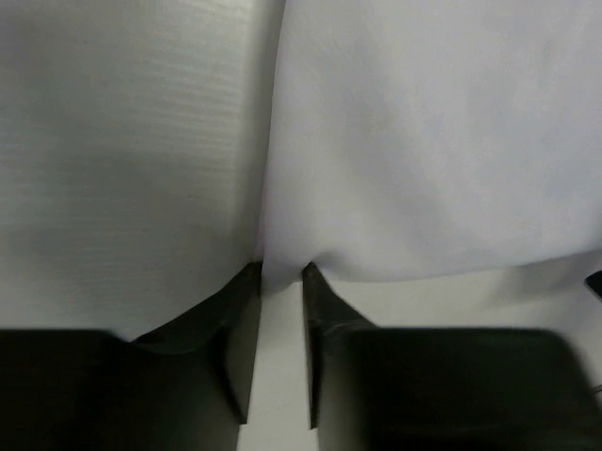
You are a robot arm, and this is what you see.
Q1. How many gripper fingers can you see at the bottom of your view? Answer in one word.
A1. Two

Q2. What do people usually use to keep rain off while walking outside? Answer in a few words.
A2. An umbrella or raincoat

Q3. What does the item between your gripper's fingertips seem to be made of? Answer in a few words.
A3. Fabric

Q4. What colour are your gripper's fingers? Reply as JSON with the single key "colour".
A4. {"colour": "black"}

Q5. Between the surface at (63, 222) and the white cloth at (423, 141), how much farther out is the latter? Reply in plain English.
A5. I'd say 3.3 cm.

